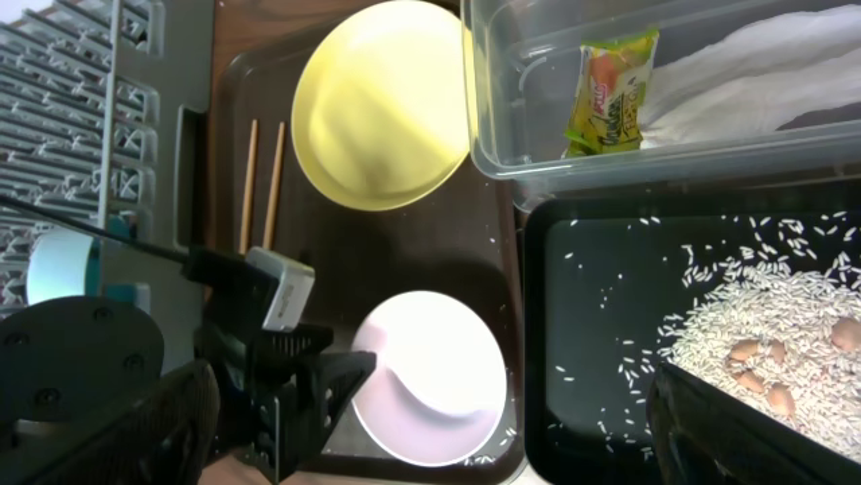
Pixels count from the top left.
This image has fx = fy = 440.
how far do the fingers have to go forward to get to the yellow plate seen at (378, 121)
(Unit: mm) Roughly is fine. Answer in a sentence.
Moving straight along its axis, the tool tip reaches the level of the yellow plate after 327 mm.
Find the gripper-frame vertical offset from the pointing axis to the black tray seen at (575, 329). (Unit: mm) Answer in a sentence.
For the arm to point straight at the black tray seen at (575, 329), its up/down shift in the gripper's frame is 119 mm down.
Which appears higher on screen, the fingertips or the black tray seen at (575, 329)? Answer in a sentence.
In the photo, the black tray seen at (575, 329) appears higher than the fingertips.
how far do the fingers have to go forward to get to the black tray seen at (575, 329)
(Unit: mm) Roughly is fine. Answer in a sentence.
Moving straight along its axis, the tool tip reaches the level of the black tray seen at (575, 329) after 190 mm.
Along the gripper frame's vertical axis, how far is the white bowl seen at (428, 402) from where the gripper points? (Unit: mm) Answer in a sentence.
The up/down move of the end effector in its own frame that lines it up with the white bowl seen at (428, 402) is 190 mm down.
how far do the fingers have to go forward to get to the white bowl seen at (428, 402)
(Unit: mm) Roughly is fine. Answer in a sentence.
Moving straight along its axis, the tool tip reaches the level of the white bowl seen at (428, 402) after 191 mm.
